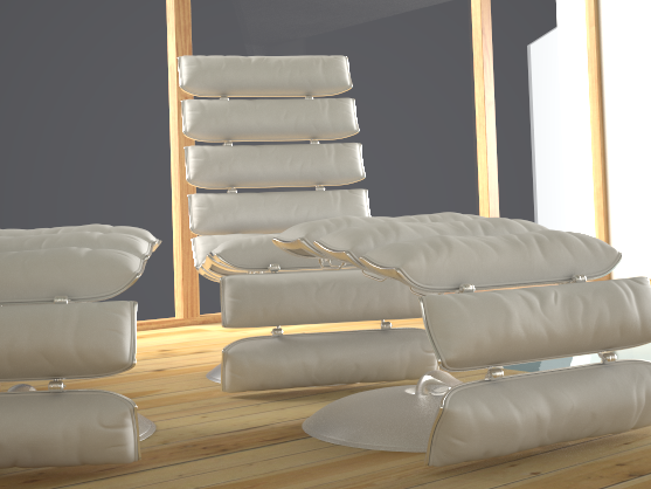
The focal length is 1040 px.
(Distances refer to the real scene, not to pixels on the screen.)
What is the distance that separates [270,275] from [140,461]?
726 mm

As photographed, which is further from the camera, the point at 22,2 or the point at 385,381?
the point at 22,2

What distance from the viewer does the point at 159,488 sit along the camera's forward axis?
1741 millimetres

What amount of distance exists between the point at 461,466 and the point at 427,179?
347 centimetres

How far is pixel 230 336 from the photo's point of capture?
12.8ft

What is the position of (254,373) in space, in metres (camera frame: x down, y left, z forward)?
(0.31, 0.17, 2.54)

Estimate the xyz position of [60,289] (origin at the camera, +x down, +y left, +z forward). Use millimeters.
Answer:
(83, 491, 1915)

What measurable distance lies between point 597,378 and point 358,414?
18.6 inches

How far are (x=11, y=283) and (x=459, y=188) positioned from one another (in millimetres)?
3706

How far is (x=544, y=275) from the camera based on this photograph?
2.01 m

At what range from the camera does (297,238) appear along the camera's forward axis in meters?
2.11

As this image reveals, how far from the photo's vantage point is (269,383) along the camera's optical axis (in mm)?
2554

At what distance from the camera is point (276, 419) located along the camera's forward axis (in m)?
2.29

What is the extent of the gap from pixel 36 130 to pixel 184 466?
2348 millimetres

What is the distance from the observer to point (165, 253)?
168 inches

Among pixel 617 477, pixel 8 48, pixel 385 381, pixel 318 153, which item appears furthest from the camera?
pixel 8 48

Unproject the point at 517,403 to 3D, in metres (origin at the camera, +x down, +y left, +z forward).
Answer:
(0.27, -0.33, 1.81)

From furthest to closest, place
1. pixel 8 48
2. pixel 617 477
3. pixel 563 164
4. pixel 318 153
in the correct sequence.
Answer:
1. pixel 563 164
2. pixel 8 48
3. pixel 318 153
4. pixel 617 477

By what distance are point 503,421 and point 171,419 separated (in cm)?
85

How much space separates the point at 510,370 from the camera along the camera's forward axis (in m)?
2.88

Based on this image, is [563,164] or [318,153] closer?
[318,153]

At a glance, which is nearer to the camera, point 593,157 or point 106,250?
point 106,250

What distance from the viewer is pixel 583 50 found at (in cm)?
602
